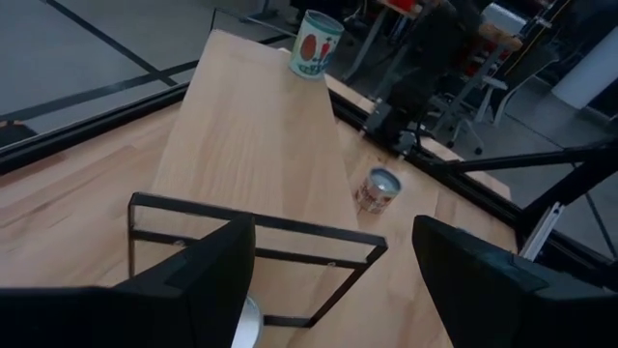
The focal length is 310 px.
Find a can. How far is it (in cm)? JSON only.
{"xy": [379, 189], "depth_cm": 54.1}
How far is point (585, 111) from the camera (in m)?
4.850
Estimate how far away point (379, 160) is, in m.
0.699
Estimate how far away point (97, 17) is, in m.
2.262
